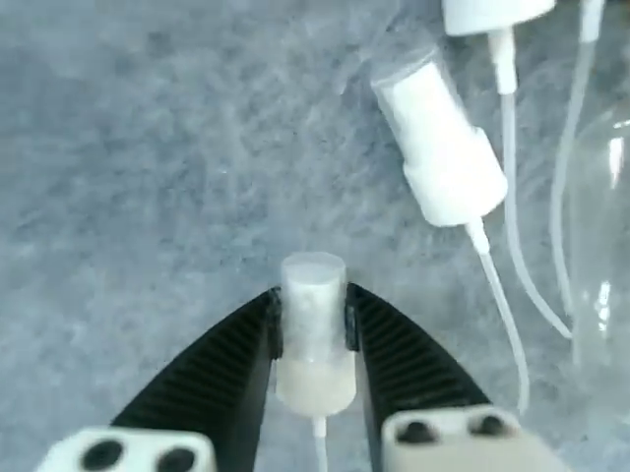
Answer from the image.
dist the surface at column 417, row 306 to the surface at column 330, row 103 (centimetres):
7.7
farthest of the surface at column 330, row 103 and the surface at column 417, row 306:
surface at column 417, row 306
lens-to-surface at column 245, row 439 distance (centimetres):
9.2
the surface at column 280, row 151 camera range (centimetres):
12.4
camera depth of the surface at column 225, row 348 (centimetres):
10.6
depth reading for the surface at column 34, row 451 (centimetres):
18.8
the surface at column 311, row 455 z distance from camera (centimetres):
19.6
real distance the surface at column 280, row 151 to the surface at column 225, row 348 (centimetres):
5.5
